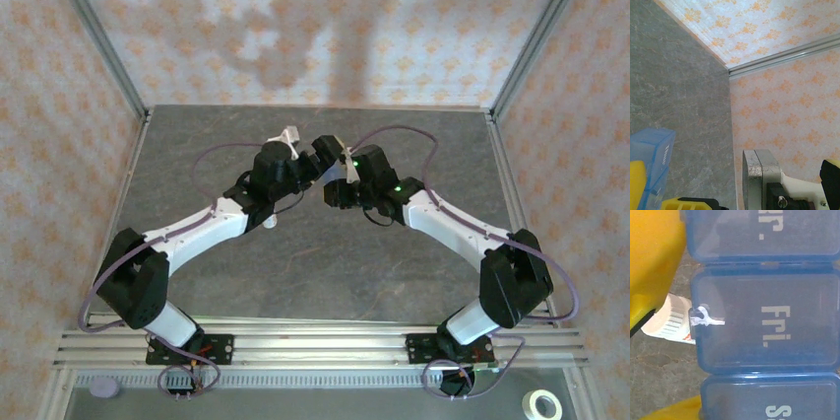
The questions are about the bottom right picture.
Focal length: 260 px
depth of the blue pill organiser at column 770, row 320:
65 mm
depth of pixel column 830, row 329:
63 mm
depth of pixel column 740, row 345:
68 mm
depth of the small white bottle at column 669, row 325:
239 mm
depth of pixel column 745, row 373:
69 mm
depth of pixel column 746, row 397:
69 mm
